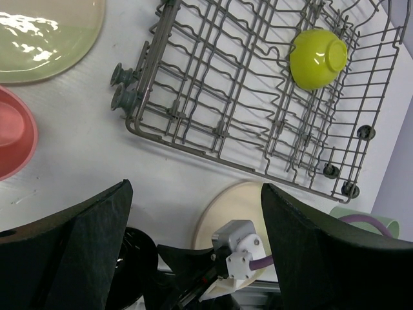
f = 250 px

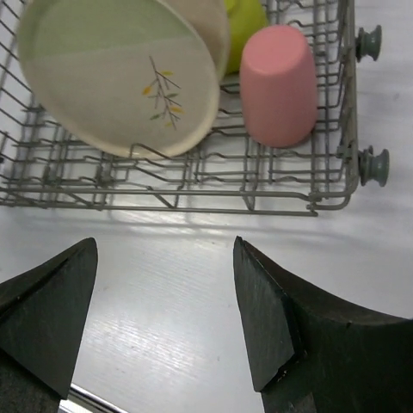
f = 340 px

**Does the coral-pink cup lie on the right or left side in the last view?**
Right

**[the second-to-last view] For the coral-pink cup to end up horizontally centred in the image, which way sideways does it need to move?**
Right

